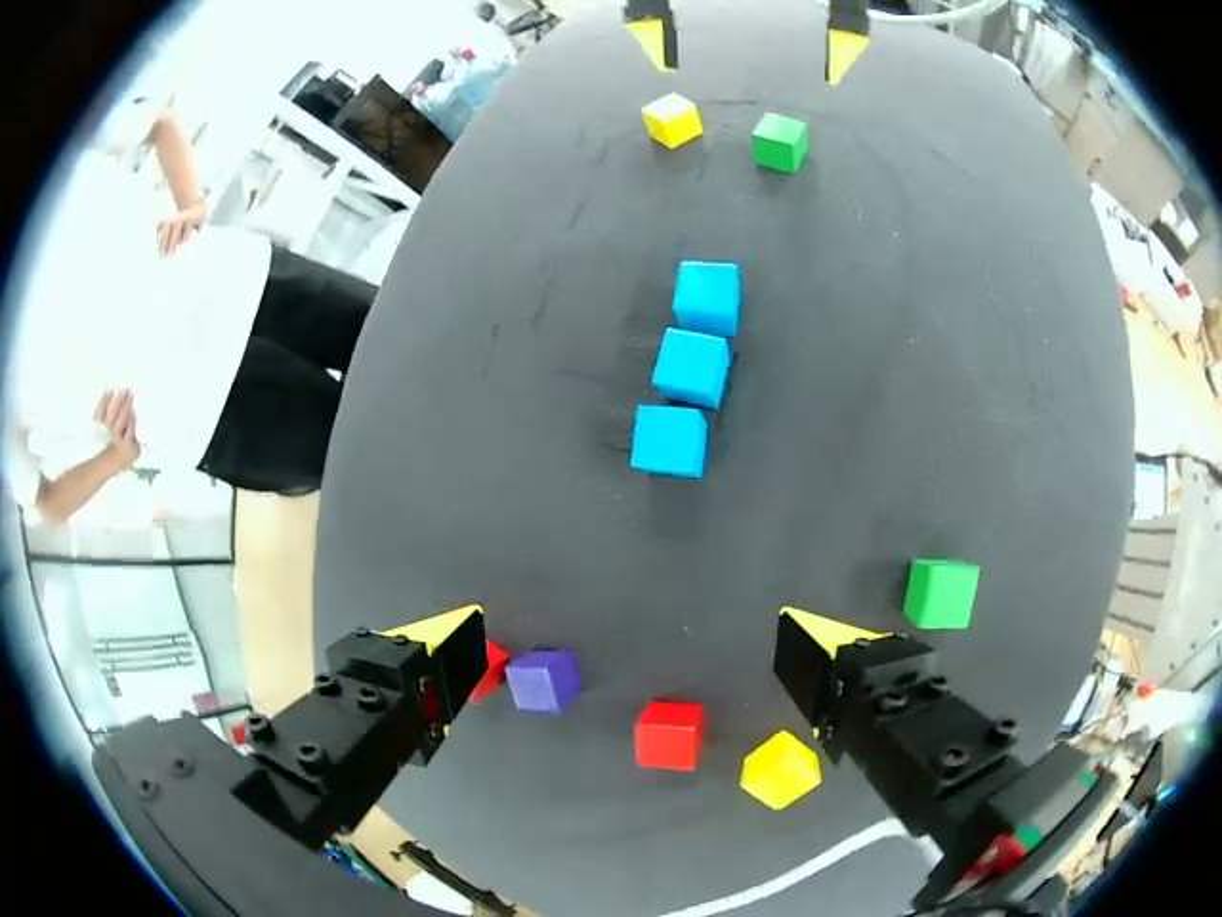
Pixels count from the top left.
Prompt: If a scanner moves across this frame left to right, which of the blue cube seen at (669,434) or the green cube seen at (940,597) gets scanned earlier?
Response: the blue cube

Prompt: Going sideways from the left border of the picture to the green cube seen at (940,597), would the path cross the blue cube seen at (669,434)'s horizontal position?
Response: yes

